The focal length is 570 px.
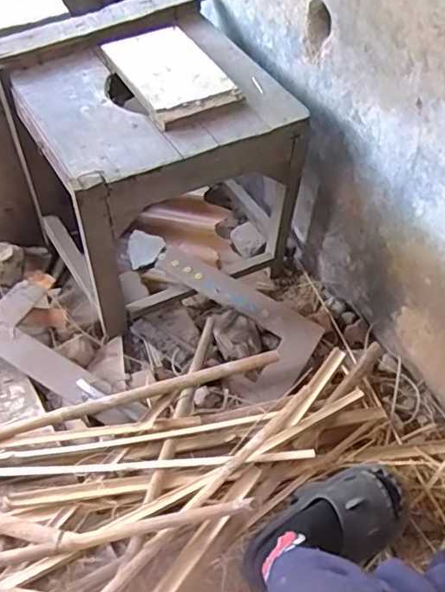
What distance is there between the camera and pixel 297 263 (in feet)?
4.307

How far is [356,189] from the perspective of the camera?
105.3 cm

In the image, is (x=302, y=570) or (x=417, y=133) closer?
(x=302, y=570)

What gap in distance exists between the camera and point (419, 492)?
3.153ft

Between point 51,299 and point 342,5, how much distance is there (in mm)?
777

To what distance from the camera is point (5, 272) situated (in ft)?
4.163

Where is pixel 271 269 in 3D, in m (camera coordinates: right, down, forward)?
(0.115, -0.060, 1.331)

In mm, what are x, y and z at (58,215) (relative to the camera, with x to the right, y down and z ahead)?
(-360, -177, 1273)

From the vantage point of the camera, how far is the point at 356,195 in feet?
3.488

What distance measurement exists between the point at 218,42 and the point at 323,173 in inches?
12.37

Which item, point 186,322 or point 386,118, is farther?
point 186,322

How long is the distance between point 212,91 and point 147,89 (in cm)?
11.0

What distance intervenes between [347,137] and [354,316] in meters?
0.381

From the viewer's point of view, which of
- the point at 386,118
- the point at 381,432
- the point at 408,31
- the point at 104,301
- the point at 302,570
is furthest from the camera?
the point at 104,301

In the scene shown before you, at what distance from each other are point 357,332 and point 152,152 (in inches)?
22.22

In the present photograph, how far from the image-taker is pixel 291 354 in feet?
3.666

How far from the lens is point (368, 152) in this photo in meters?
0.967

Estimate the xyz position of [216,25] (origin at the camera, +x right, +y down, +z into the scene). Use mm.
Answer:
(-12, -558, 1196)

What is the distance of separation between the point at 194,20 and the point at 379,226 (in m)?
0.553

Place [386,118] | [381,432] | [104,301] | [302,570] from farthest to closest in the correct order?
[104,301], [381,432], [386,118], [302,570]

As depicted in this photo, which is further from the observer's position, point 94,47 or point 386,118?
point 94,47

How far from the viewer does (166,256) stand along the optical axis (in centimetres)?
126.3

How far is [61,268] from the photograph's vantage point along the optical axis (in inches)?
50.95
